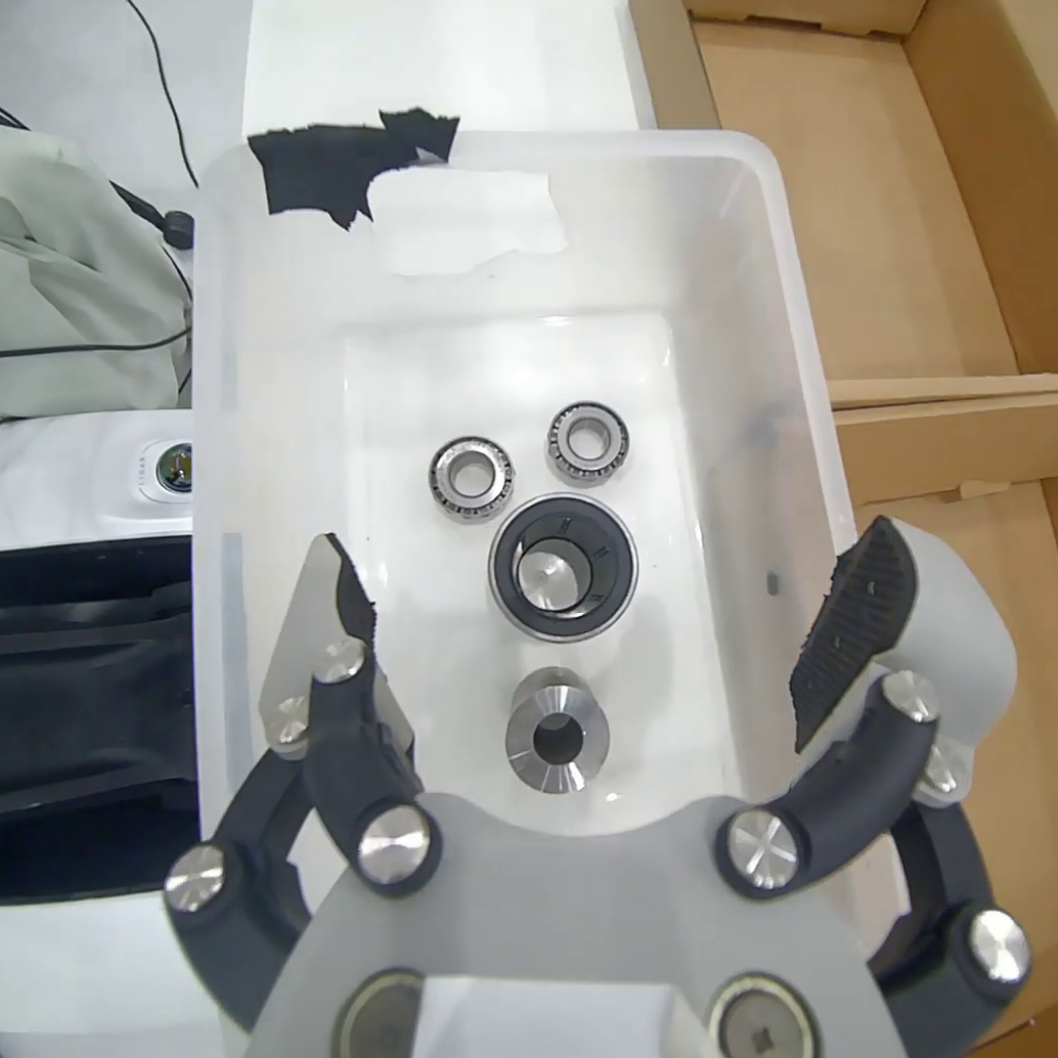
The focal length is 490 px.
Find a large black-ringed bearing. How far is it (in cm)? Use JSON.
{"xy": [587, 525], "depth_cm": 17.3}
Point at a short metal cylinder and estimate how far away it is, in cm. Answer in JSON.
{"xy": [556, 743], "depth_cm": 17.4}
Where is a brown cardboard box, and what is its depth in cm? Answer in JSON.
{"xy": [1032, 191], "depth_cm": 25.5}
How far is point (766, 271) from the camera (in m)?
0.175
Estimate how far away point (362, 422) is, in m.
0.235
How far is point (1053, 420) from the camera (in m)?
0.211
